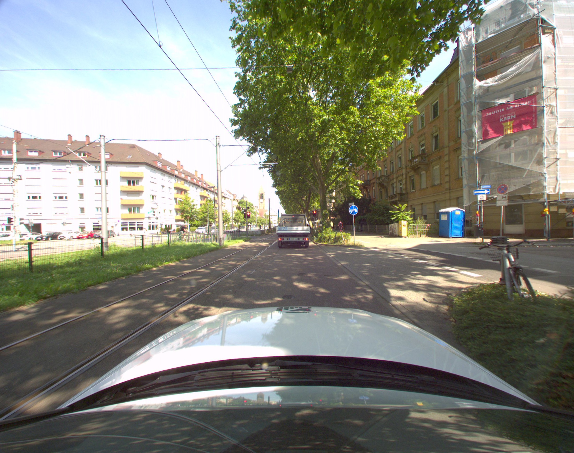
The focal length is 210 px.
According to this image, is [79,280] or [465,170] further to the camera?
[465,170]

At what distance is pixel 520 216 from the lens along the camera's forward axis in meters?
15.9

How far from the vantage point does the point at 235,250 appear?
42.9 ft

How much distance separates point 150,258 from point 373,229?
77.9 ft

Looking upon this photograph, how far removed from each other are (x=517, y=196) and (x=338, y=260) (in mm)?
16604

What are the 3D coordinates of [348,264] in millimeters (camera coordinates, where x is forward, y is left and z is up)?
(8065, -2173, -1446)

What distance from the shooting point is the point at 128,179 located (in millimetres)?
45156

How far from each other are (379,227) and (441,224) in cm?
971

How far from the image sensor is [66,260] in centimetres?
957

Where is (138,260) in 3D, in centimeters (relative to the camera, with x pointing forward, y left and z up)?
(928, 658, -149)

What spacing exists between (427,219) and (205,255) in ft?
80.8

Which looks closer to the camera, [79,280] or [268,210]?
[79,280]

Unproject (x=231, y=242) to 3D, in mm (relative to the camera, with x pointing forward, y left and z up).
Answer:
(17557, 4881, -1393)

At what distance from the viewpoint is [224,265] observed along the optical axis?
27.1 ft

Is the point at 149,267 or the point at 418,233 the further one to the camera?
the point at 418,233

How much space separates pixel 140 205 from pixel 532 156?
188 ft

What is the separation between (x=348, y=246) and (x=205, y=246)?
370 inches

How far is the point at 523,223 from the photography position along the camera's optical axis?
616 inches

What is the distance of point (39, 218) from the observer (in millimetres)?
42004

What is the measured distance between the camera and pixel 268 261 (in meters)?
9.02

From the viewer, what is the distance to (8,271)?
24.9 ft

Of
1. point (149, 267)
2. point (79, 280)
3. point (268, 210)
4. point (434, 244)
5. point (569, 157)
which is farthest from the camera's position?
point (268, 210)

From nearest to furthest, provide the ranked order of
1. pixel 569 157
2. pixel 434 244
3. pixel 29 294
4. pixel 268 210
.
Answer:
pixel 29 294, pixel 434 244, pixel 569 157, pixel 268 210
